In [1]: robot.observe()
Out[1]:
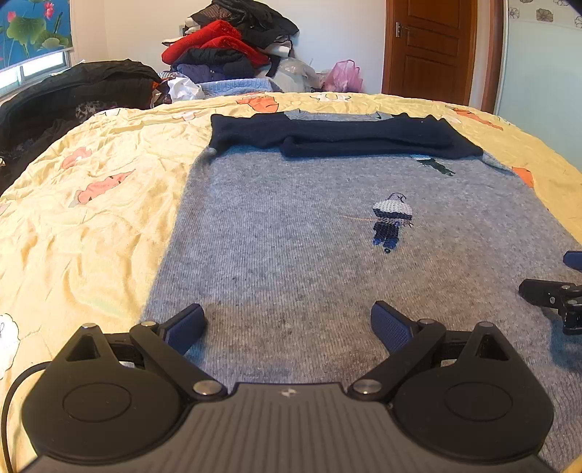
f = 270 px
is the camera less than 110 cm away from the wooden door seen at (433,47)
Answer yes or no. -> no
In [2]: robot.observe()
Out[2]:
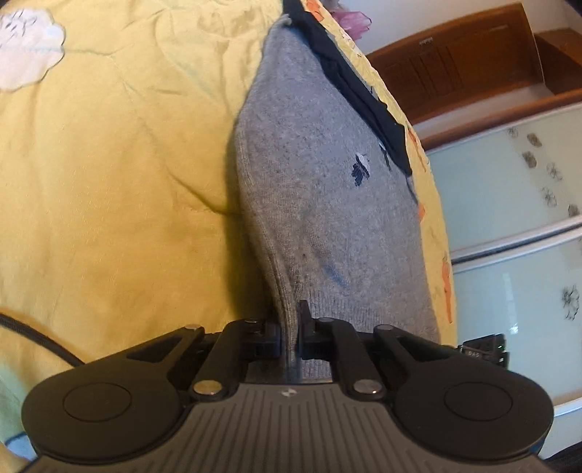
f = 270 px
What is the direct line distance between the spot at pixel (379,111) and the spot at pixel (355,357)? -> Estimated: 49.0 cm.
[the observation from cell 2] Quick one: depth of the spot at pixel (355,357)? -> Maybe 7.3 cm.
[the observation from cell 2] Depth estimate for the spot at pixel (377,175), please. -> Looks like 34.8 cm.
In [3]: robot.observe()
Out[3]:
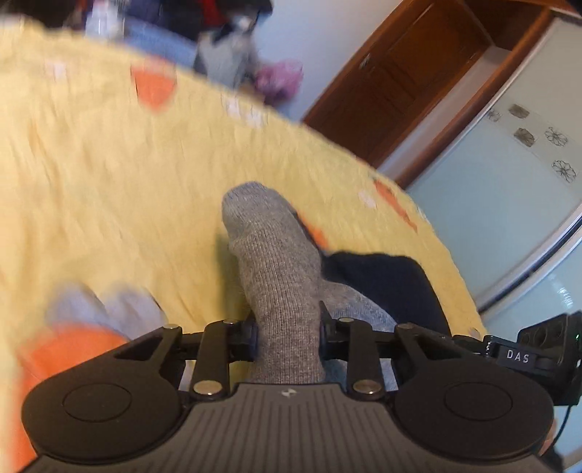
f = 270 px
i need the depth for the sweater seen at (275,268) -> I'd say 14.7 cm.
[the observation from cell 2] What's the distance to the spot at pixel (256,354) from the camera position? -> 9.4 cm or so.
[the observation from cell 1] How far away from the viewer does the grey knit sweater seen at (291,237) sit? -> Maybe 19.3 cm.
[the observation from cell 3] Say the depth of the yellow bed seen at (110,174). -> It's about 19.2 cm away.
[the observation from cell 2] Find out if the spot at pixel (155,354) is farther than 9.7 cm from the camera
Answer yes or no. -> no
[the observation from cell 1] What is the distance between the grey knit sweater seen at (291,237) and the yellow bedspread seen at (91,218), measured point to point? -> Around 20.2 cm.
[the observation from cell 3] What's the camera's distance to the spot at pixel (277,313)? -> That's 12.7 cm.
